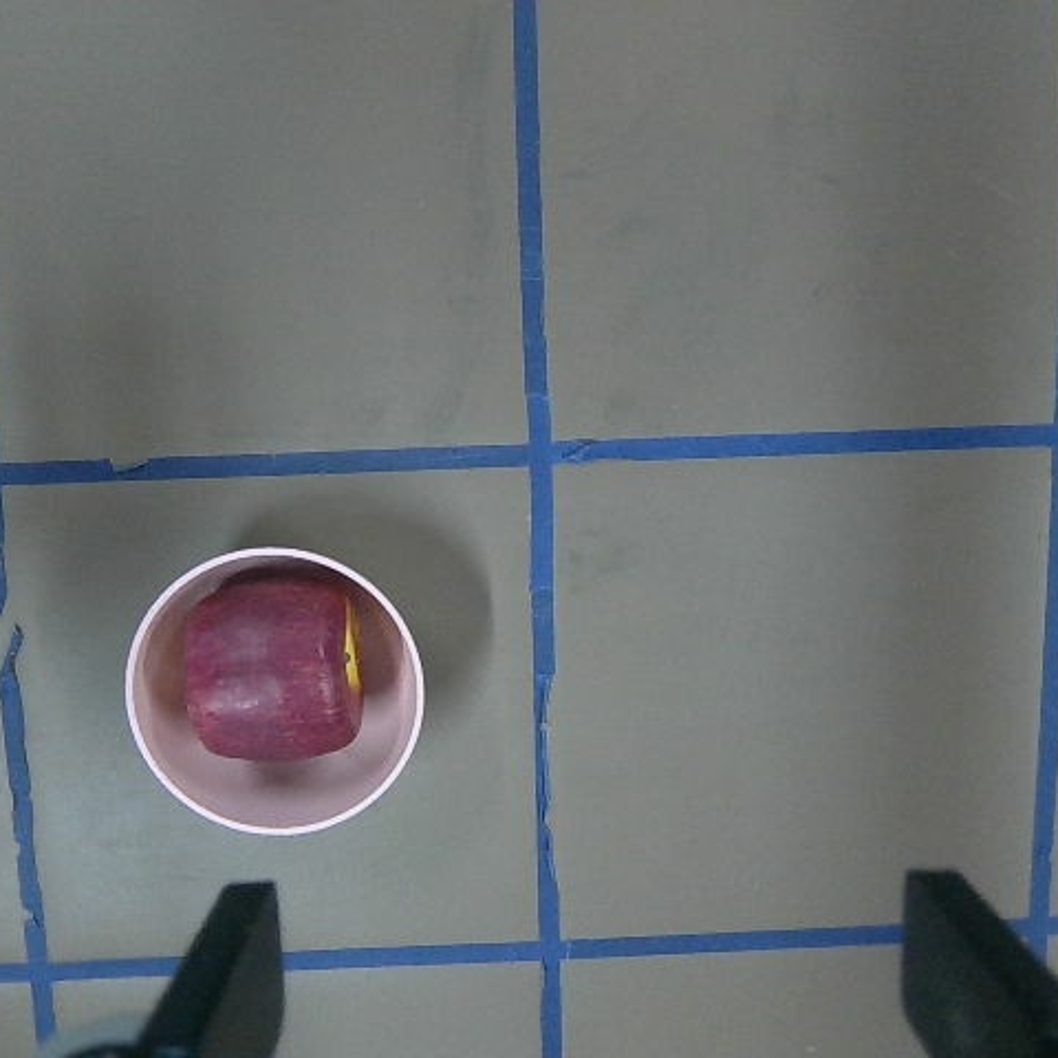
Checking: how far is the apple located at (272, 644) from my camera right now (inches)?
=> 15.8 inches
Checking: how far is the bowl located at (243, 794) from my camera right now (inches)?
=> 17.0 inches
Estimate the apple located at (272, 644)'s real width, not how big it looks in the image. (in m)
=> 0.066 metres
